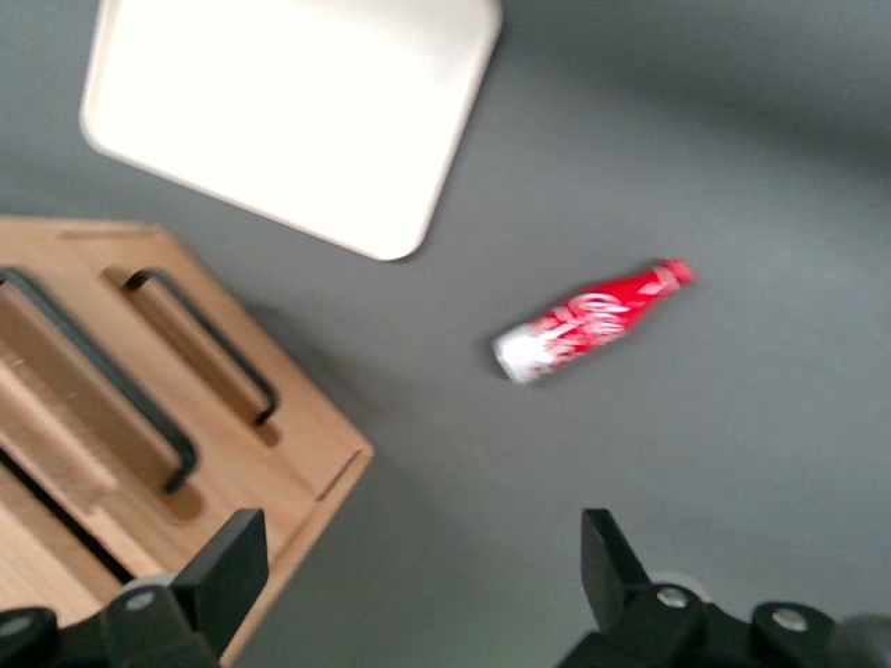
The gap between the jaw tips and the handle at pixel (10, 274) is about thirty centimetres.
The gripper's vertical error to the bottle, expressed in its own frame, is two centimetres up.
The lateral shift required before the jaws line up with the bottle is fourteen centimetres right.
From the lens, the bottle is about fifty centimetres away.
